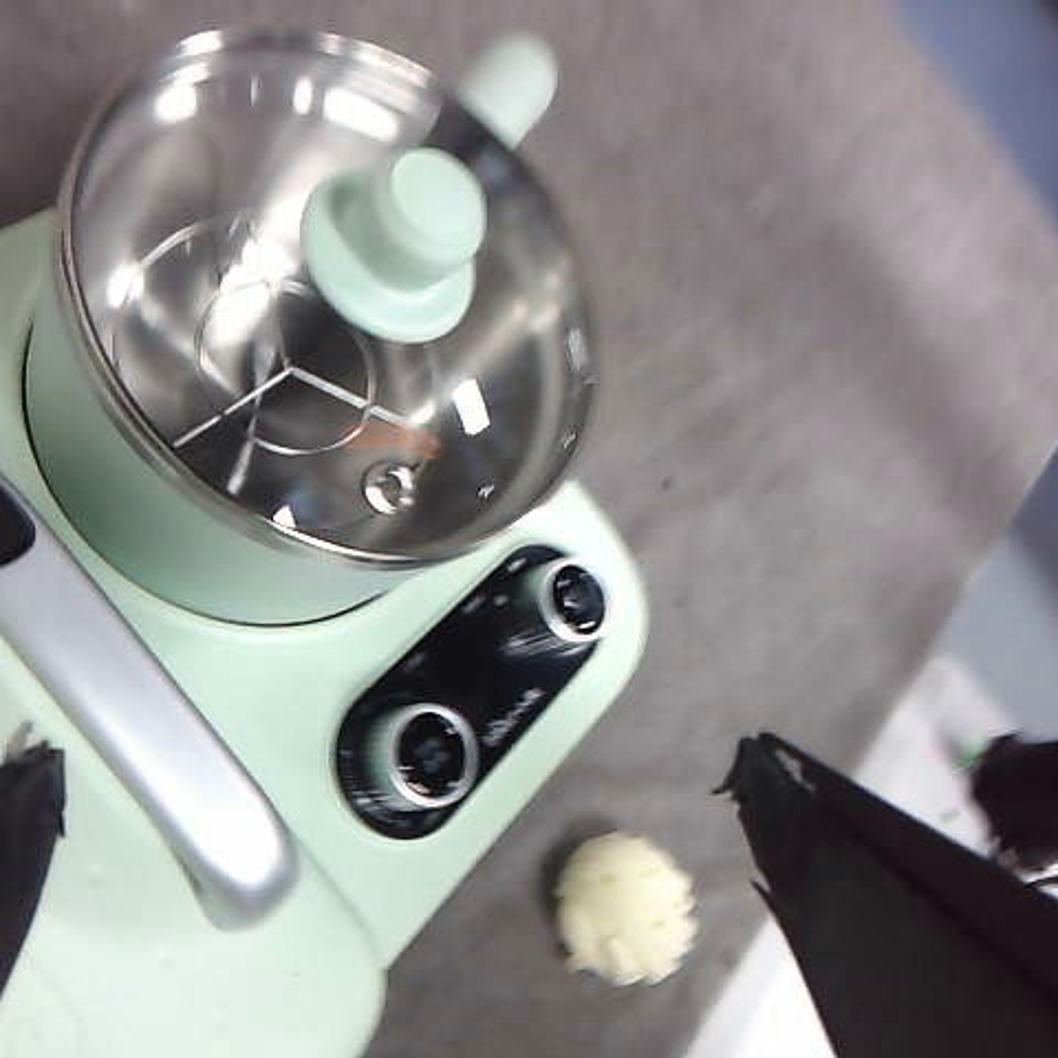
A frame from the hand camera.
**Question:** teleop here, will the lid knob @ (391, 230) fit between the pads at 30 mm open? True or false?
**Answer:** False

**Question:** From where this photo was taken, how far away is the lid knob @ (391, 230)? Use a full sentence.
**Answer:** The range from the camera to the lid knob @ (391, 230) is 23.8 cm.

